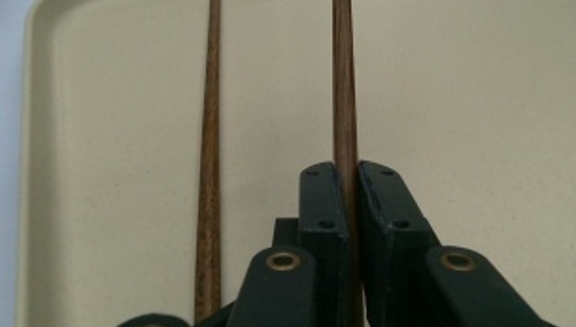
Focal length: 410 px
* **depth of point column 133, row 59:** 18 cm
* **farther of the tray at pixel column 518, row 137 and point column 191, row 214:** the tray at pixel column 518, row 137
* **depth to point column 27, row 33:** 18 cm
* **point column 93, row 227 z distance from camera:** 14 cm
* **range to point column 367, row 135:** 16 cm
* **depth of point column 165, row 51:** 19 cm
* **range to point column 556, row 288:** 13 cm
